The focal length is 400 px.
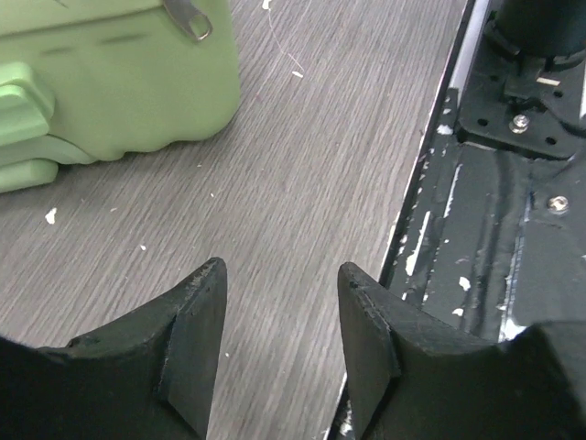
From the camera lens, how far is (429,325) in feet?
0.28

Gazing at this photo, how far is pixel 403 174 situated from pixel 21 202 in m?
0.23

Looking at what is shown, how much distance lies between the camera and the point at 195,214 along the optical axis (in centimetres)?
23.0

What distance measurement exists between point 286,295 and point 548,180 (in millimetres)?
166

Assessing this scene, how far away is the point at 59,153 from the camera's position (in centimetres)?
20.9

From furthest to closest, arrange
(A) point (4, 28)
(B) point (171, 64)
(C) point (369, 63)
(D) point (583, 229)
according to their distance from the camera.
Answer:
1. (C) point (369, 63)
2. (D) point (583, 229)
3. (B) point (171, 64)
4. (A) point (4, 28)

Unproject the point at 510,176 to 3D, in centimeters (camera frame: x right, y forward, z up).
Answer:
(12.9, 23.4, 2.6)

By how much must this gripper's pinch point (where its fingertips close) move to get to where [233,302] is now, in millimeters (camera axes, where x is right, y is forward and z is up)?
(-27, 57, -24)

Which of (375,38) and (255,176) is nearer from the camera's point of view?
(255,176)

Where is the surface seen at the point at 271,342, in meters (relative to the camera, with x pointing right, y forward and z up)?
(-0.011, 0.196, -0.061)

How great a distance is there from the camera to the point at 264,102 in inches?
10.56

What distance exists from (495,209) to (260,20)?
8.68 inches

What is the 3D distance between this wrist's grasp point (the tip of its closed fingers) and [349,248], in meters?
0.08

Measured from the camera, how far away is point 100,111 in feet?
0.63

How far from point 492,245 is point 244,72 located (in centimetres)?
19.7

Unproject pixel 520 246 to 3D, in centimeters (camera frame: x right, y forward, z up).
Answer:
(12.3, 21.4, -1.4)

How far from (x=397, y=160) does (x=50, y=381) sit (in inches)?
8.95

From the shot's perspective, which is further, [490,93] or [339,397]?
[490,93]

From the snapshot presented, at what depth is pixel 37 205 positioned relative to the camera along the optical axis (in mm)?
235

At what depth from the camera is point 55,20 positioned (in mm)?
154

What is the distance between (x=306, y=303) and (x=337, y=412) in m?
0.05

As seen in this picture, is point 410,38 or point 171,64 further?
point 410,38

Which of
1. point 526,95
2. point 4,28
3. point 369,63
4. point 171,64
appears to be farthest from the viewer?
point 369,63

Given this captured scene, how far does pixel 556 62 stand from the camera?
25.5 cm

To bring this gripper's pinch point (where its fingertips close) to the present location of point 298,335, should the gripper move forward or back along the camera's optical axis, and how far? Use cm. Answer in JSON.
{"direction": "forward", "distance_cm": 4.8}

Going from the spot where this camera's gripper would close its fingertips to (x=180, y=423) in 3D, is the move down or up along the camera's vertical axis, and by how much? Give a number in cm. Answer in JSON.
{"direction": "down", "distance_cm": 2.5}

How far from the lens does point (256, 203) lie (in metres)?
0.23
